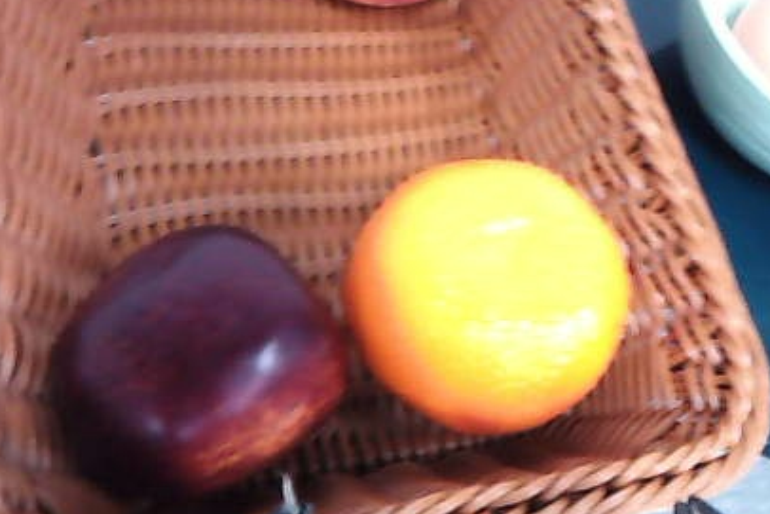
What's the distance from my viewpoint to the basket? Tell me briefly. 272 mm or so.
What's the distance from my viewpoint to the dark purple fruit? Tell me briefly. 189 mm or so.
how wide is the dark purple fruit, more than 90 mm? No
